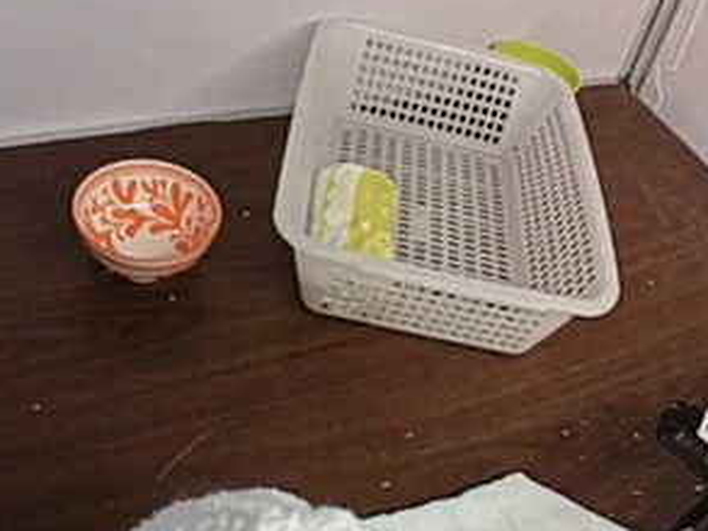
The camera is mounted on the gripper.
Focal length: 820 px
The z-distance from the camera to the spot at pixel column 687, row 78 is 105.2 centimetres.
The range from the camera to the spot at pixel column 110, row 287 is 62.0 centimetres.
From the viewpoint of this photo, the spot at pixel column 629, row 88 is 111.7 centimetres away.
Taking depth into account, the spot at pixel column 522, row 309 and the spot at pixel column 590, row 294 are 6.2 centimetres apart.
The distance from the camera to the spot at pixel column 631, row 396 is 66.5 centimetres.
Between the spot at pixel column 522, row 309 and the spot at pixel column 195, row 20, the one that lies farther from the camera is the spot at pixel column 195, row 20.
